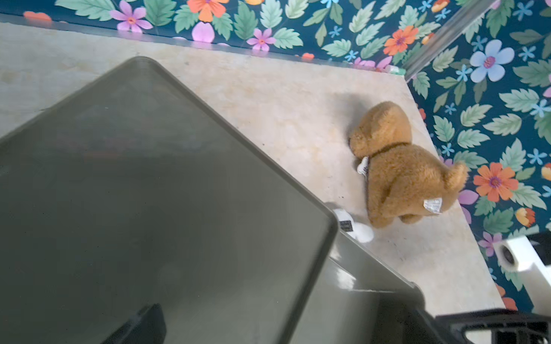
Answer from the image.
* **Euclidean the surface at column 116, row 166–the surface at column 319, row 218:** 14.7 cm
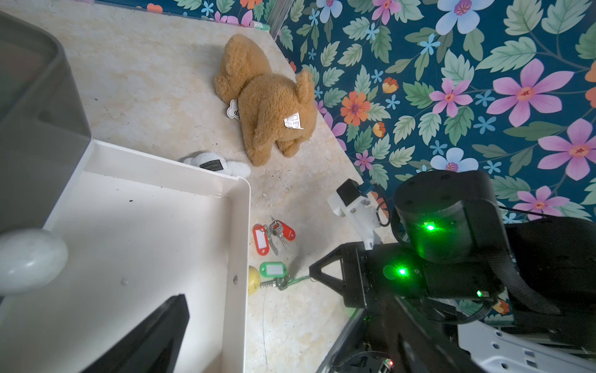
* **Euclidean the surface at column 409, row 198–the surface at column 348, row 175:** 40.3 cm
